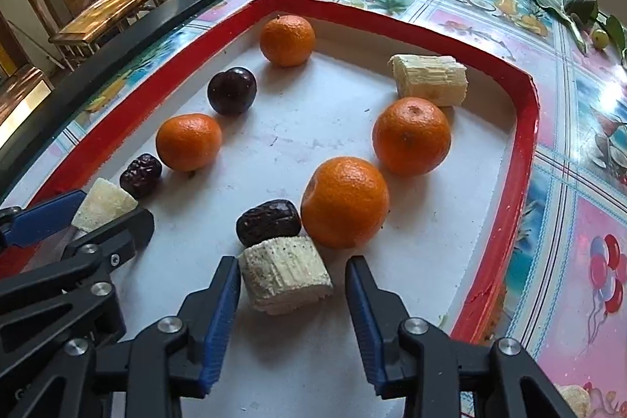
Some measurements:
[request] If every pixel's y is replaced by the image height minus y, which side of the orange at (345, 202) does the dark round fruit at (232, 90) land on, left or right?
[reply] left
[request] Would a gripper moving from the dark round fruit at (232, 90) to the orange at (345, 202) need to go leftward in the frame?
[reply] no
